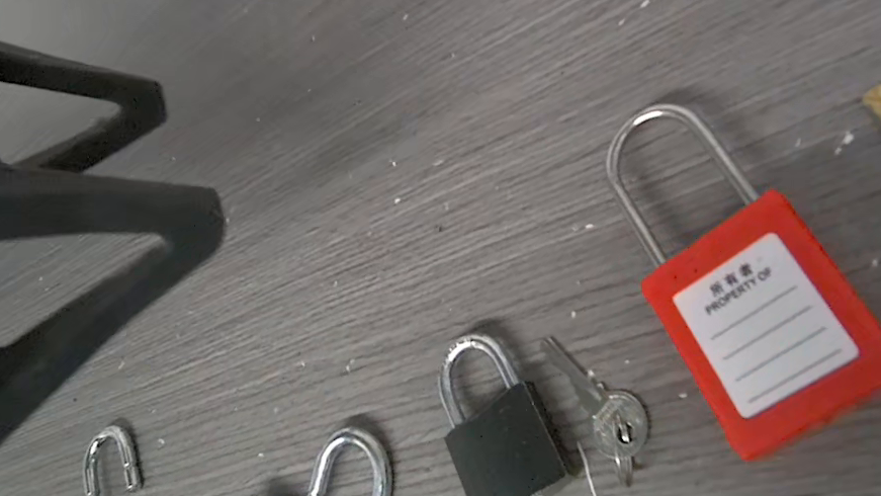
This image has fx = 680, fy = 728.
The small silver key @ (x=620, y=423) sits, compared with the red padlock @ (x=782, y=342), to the left in the photo.
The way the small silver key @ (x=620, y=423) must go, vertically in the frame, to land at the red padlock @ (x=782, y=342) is up.
